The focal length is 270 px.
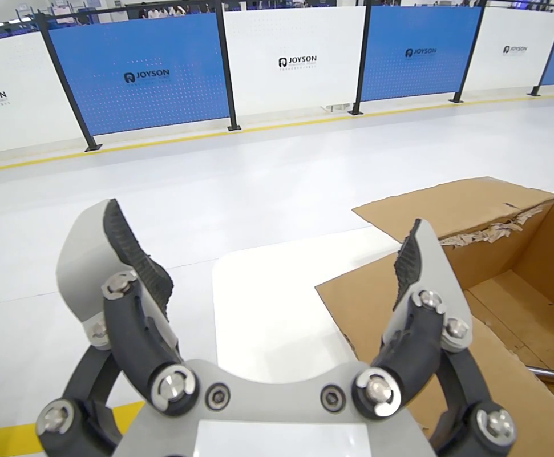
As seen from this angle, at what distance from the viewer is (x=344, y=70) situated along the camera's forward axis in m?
2.693

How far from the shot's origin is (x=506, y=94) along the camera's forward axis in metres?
3.603

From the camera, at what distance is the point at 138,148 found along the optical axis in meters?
2.501

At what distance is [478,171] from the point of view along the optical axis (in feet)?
6.809

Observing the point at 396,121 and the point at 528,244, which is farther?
the point at 396,121

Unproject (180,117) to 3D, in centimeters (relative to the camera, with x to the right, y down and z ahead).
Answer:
(-95.8, -109.6, 260.5)

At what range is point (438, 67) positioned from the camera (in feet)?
9.745

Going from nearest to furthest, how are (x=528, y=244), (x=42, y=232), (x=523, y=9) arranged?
(x=528, y=244) < (x=42, y=232) < (x=523, y=9)

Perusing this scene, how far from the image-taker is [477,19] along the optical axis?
2748 mm

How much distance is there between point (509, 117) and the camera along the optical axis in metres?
2.978

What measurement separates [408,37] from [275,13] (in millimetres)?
1468

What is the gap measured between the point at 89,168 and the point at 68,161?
344 mm

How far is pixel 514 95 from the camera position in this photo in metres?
3.618

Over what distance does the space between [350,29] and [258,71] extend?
3.238 feet

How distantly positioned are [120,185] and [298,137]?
1.634m

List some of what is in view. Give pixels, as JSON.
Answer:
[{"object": "box", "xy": [375, 287]}]

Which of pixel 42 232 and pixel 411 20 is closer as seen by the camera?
pixel 42 232

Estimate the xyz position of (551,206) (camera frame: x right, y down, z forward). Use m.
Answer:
(0.429, -0.033, 0.405)
